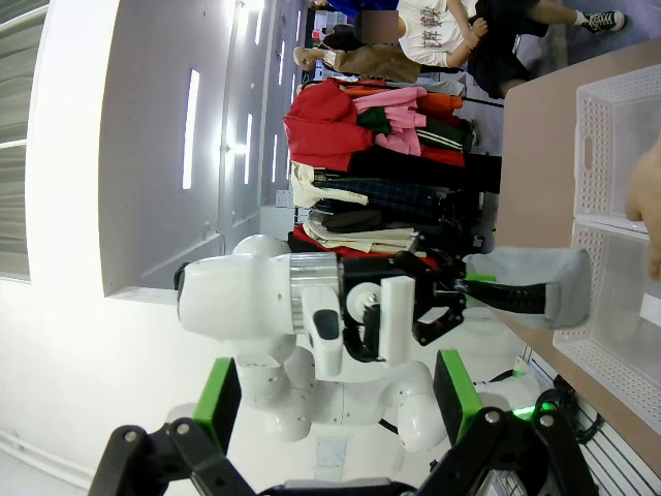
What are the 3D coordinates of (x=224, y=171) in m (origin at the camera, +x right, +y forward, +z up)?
(-1.182, 3.972, 0.925)

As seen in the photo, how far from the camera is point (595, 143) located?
1.542 feet

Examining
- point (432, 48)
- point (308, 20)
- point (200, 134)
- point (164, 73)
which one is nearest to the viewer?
point (432, 48)

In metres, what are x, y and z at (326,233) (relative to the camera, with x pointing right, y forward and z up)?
(-0.022, 1.901, 0.109)

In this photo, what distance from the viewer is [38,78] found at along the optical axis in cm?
156.5

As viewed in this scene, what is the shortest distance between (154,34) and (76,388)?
238.3 cm

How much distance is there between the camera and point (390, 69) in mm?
2657

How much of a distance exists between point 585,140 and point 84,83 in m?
2.232

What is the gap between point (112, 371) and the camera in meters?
1.895

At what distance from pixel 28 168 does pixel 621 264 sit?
8.560 feet

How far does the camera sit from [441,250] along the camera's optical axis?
0.399m

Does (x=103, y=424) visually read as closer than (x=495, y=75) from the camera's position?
No

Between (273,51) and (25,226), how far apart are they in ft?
14.280

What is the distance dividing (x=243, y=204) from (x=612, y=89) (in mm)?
4765

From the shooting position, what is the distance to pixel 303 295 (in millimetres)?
358

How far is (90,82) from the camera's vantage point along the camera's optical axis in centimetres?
159.9

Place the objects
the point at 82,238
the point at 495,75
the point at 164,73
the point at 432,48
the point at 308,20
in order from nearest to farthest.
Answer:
the point at 495,75, the point at 82,238, the point at 432,48, the point at 164,73, the point at 308,20

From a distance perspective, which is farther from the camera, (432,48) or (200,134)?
(200,134)

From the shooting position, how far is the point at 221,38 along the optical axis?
3237mm

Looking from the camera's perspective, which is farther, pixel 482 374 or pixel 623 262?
pixel 482 374

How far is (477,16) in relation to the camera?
1.612 m

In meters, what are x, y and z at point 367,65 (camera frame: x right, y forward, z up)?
(0.278, 2.632, 1.457)

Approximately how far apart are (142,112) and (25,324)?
5.273 ft
